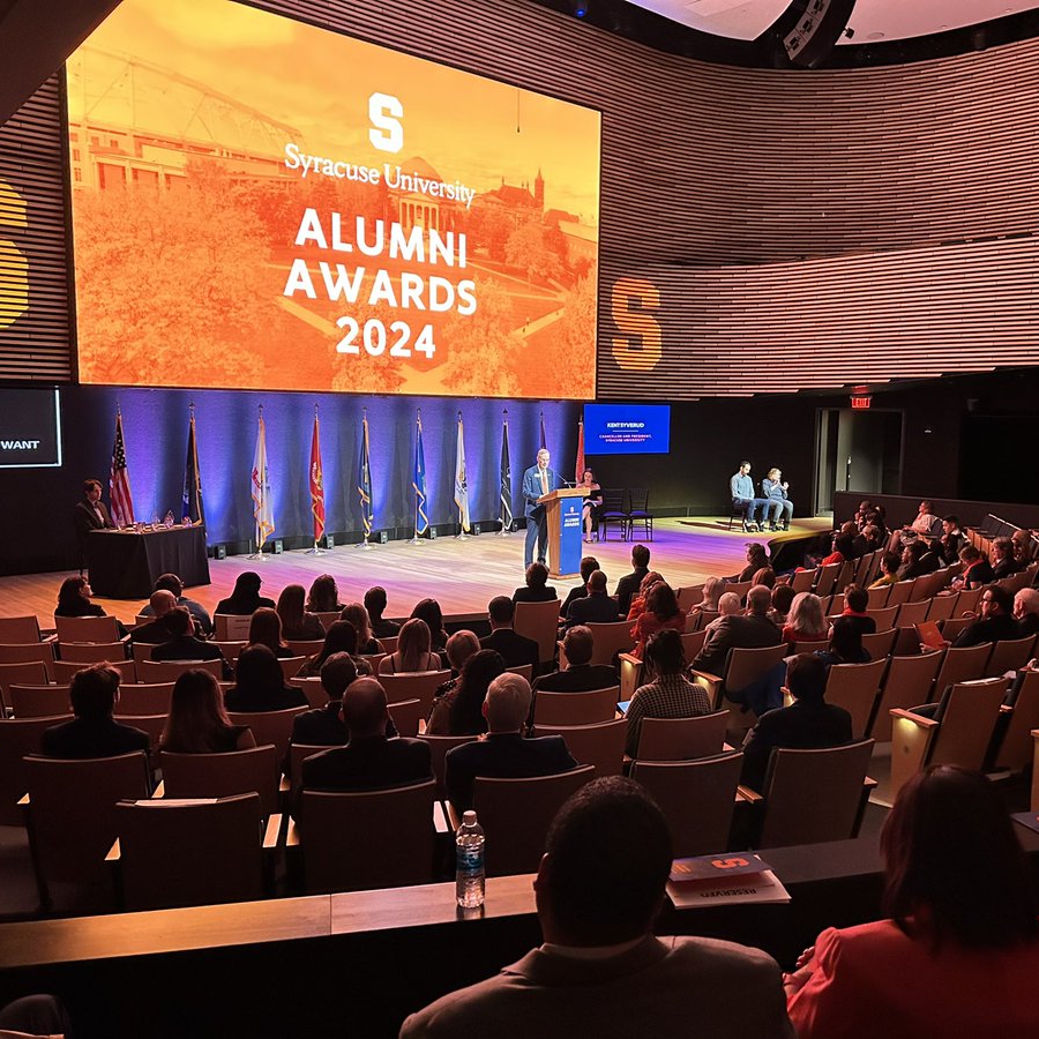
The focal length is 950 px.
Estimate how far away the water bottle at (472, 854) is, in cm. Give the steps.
Edges: (470, 810), (470, 911)
Real size ≈ 25.2 cm
Size in the image = 911 - 810 = 101 px
Distance from the camera = focal length · real size / size in the image = 950 · 25.2 / 101 = 237.0 cm
